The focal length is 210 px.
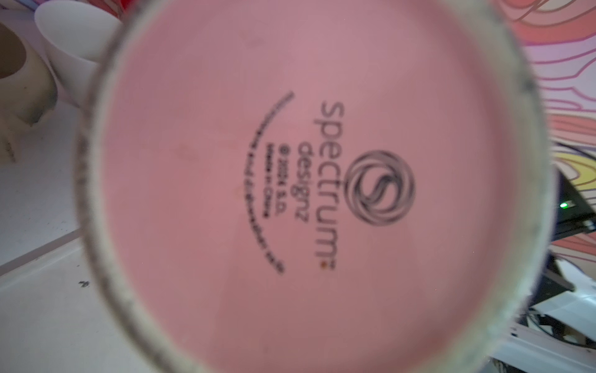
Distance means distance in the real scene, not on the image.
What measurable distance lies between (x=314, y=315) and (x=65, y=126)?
0.385 m

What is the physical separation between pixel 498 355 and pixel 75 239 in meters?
0.615

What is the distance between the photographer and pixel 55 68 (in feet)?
0.749

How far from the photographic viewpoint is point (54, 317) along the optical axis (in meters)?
0.203

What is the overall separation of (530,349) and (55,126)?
72.6cm

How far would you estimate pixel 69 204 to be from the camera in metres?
0.240

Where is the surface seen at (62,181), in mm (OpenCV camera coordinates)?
(-279, -1, 245)

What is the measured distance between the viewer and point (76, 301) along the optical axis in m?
0.215

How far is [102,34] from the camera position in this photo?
25.1 cm

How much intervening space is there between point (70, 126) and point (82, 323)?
0.223m

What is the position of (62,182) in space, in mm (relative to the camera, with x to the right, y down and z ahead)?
(-278, 0, 244)

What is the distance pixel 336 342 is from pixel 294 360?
21 mm

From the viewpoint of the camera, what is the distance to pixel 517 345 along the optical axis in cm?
32.2

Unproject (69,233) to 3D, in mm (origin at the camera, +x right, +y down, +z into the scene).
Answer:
(-256, 52, 232)

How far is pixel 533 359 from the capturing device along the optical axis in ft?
1.036

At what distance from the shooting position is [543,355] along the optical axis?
1.023ft

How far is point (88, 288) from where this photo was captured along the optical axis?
0.731ft
